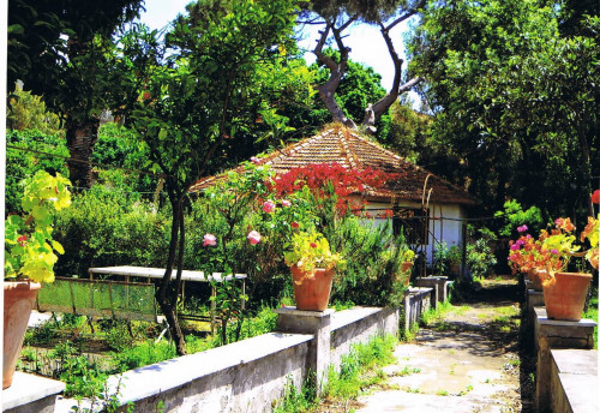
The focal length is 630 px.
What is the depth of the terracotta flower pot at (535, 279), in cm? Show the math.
Endpoints: (531, 269), (539, 290)
Actual size ≈ 35.3 cm
Apparent size = sqrt((539 - 531)^2 + (290 - 269)^2) = 22 px
Distance from the camera = focal length * actual size / apparent size = 630 * 35.3 / 22 = 1010.9 cm
